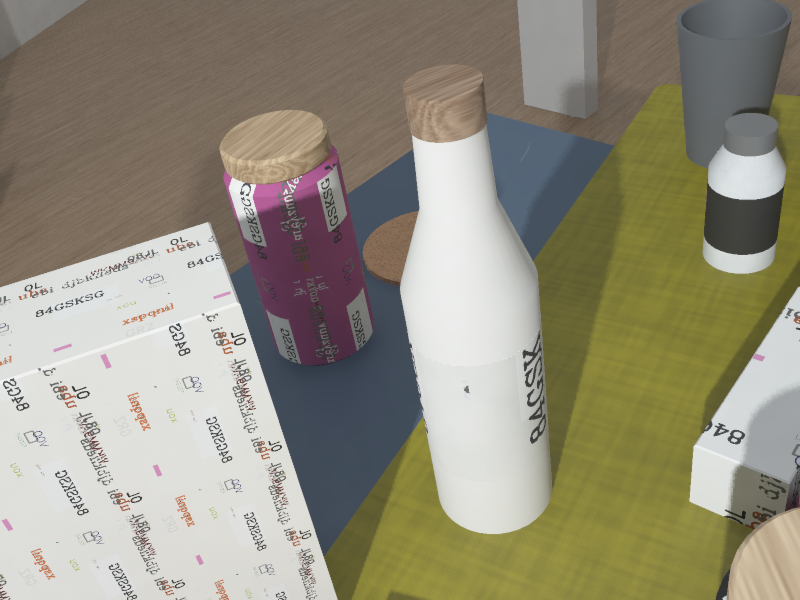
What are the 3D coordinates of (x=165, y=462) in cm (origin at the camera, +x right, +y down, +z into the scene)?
(-8.7, 6.1, 33.8)

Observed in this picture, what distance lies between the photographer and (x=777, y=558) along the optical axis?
0.946ft

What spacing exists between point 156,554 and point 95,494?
4.4cm

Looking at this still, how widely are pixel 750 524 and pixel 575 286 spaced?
209 millimetres

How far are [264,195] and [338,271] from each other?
6.9 cm

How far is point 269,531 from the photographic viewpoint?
37.8 centimetres

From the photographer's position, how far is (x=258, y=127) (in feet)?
1.682

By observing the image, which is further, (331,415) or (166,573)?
(331,415)

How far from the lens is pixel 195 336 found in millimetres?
311

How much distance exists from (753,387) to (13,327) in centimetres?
33.9

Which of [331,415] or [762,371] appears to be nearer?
[762,371]

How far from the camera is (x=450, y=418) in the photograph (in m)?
0.409

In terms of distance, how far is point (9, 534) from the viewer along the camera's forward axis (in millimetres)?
331

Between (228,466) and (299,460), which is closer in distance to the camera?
(228,466)

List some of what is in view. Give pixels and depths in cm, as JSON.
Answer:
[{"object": "jar", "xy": [298, 235], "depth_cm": 50.7}]

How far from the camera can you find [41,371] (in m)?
0.298

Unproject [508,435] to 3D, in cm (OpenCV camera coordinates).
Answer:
(4.9, 6.2, 41.2)

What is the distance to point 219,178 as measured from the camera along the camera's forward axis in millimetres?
2335
